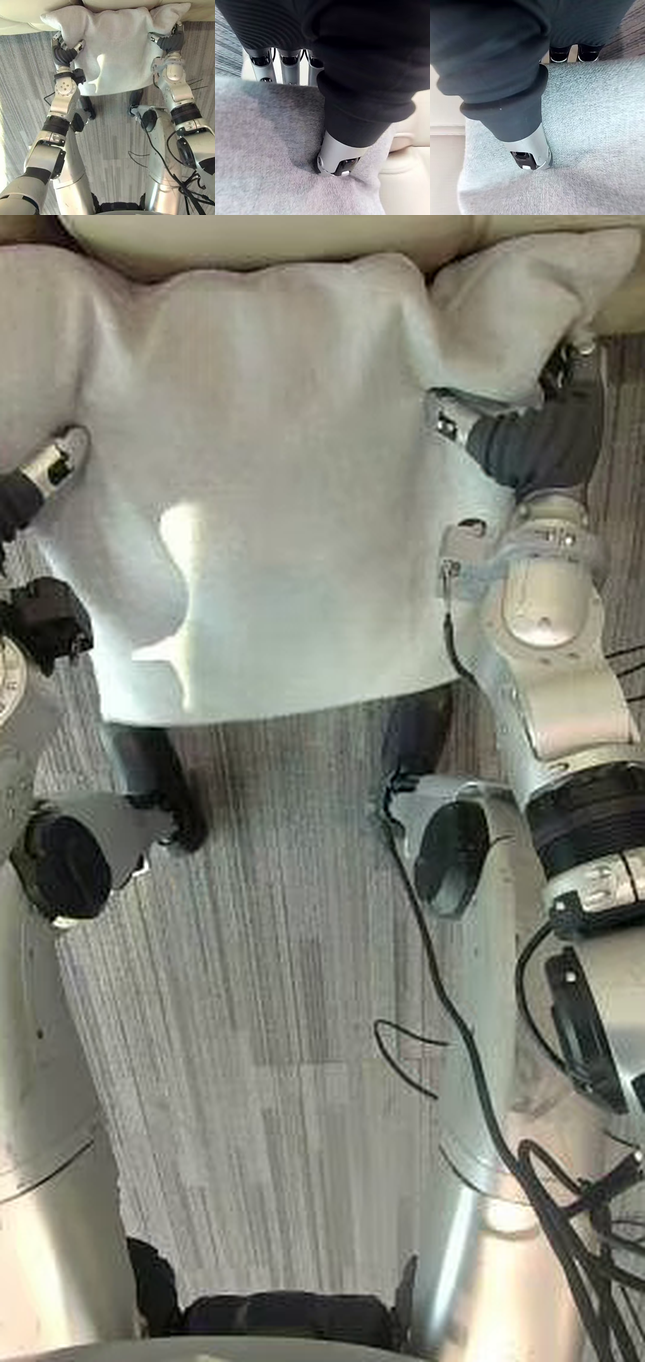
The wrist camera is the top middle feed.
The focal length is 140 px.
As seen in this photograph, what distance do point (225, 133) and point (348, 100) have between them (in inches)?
3.27

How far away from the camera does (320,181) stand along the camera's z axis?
9.8cm

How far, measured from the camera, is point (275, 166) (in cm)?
8.8

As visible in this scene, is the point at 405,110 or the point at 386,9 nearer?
the point at 386,9

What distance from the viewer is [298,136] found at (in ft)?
0.293

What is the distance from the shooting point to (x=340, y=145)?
7.8cm

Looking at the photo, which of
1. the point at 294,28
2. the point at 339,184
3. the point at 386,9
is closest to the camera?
the point at 386,9

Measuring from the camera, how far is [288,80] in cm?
15.8

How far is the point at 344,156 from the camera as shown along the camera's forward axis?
8.1 centimetres

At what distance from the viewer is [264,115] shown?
3.60 inches

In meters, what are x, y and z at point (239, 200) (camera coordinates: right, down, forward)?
(-0.051, 0.058, 0.082)

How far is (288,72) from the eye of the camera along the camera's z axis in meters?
0.151

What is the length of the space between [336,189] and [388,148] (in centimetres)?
5.4

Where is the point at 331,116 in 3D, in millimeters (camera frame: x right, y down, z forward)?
(5, 5, 74)

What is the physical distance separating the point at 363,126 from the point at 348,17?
4.6 cm

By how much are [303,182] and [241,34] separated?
0.328 feet

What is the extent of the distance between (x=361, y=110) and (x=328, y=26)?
0.037 metres

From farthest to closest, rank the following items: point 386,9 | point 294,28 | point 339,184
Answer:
point 339,184 → point 294,28 → point 386,9

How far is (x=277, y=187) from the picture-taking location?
0.087 m

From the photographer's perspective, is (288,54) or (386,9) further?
(288,54)

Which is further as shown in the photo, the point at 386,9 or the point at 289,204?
the point at 289,204

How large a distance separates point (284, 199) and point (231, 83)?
84 mm

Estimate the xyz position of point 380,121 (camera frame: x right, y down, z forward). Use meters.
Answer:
(0.027, 0.007, 0.064)
